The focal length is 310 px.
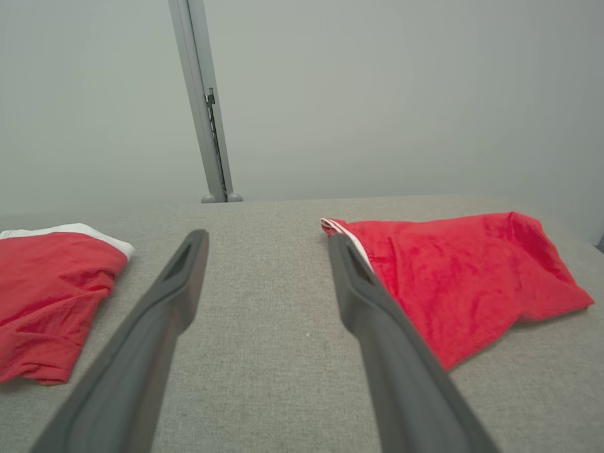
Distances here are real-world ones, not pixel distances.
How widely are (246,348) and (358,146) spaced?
0.564 meters

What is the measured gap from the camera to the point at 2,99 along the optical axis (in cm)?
64.2

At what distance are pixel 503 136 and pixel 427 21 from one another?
0.295 meters

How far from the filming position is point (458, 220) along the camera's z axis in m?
0.347

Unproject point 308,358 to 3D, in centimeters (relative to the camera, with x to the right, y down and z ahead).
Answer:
(0.5, 10.5, 24.9)

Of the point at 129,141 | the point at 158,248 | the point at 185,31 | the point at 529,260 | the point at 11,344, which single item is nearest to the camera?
the point at 11,344

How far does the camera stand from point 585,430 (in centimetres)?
20.9

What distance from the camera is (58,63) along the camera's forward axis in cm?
60.8

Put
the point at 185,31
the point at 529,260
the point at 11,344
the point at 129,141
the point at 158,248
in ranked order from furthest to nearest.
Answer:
the point at 129,141
the point at 185,31
the point at 158,248
the point at 529,260
the point at 11,344

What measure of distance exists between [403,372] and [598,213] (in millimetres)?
1006

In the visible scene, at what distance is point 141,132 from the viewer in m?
0.692

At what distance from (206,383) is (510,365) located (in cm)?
23.4

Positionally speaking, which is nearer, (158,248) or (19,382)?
(19,382)

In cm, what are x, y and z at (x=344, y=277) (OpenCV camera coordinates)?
(1.2, 1.5, 9.1)

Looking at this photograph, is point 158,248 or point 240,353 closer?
point 240,353

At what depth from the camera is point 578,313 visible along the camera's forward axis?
0.959 feet

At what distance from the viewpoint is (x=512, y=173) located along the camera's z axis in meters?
0.739

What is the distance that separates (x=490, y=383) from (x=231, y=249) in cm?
27.3

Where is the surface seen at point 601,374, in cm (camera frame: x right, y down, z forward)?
(22.6, 11.2, 24.3)

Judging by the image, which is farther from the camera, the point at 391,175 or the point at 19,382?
the point at 391,175

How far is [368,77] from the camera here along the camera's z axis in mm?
635

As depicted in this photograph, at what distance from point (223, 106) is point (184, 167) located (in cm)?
18.1

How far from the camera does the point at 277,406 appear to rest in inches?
8.66
